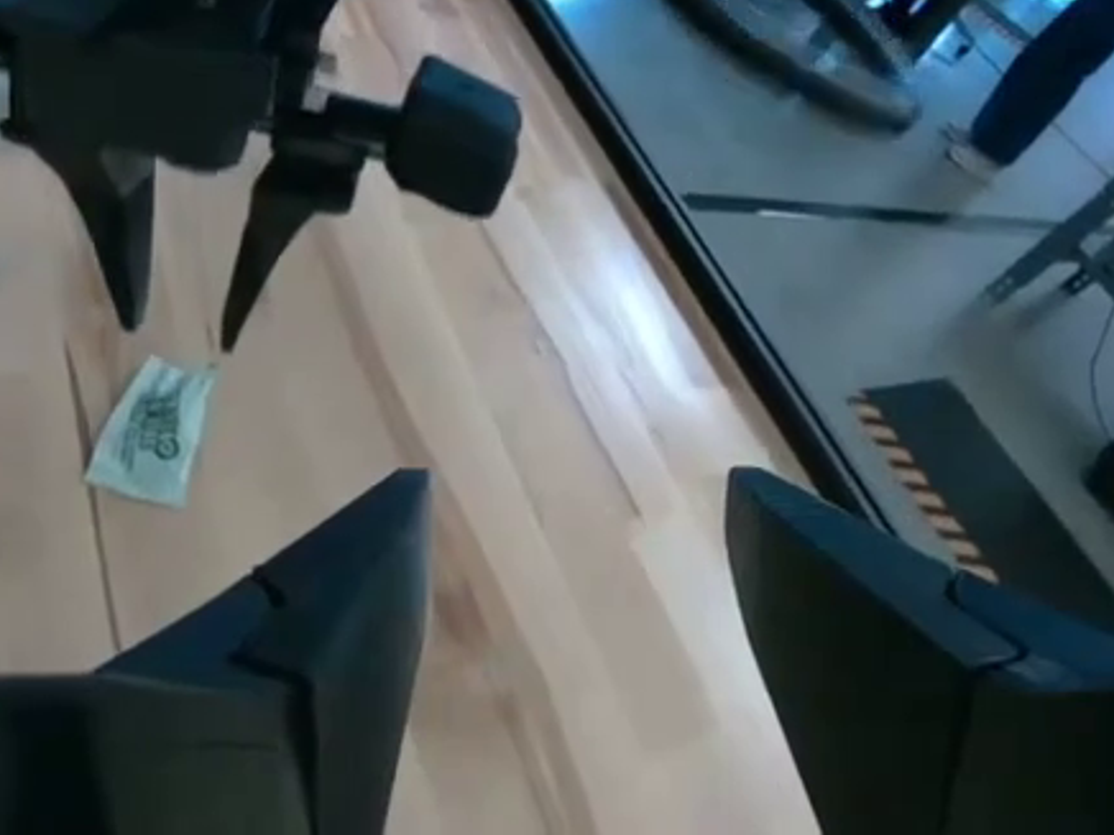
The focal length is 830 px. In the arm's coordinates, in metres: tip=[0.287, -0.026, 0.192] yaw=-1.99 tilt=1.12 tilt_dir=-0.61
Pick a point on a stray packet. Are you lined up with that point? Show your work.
Stray packet: at (146, 450)
Going straight down, the gripper lands: below the picture
Gap right in the picture ~ -0.082 m
Gap up in the picture ~ 0.125 m
Picture right, in the arm's axes = (cos(yaw), sin(yaw)) = (cos(-1.99), sin(-1.99)) = (-0.407, -0.913)
Picture up, in the arm's axes = (-sin(yaw), cos(yaw)) = (0.913, -0.407)
Move = gap right * picture right + gap up * picture up = -0.082 * (-0.407, -0.913) + 0.125 * (0.913, -0.407) = (0.147, 0.024) m
New position = tip + move = (0.287, -0.026) + (0.147, 0.024) = (0.434, -0.002) m
Length of the move = sqrt(0.147**2 + 0.024**2) = 0.149 m
Lined up (within 0.02 m)? 0.149 >= 0.02, so no
